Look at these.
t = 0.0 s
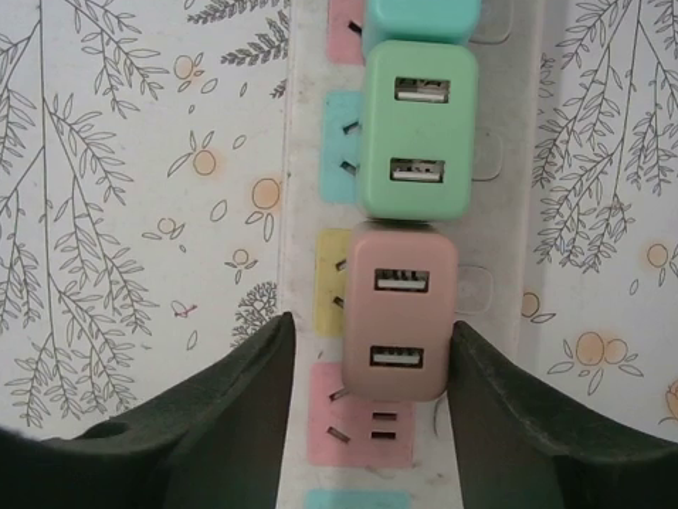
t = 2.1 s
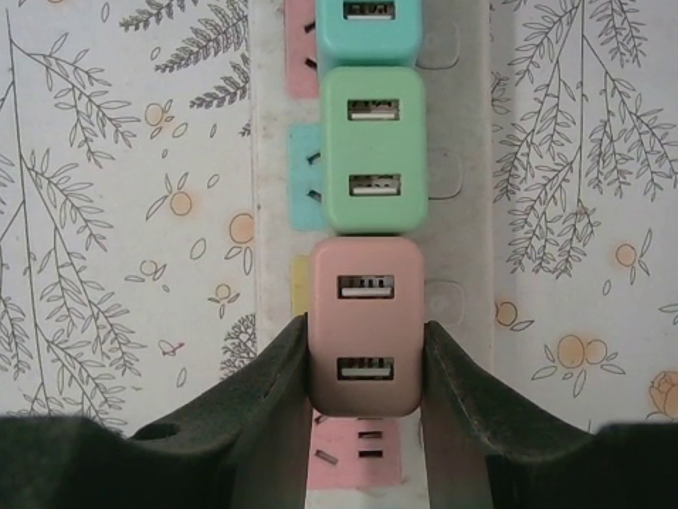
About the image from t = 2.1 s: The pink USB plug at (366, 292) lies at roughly 13cm from the camera.
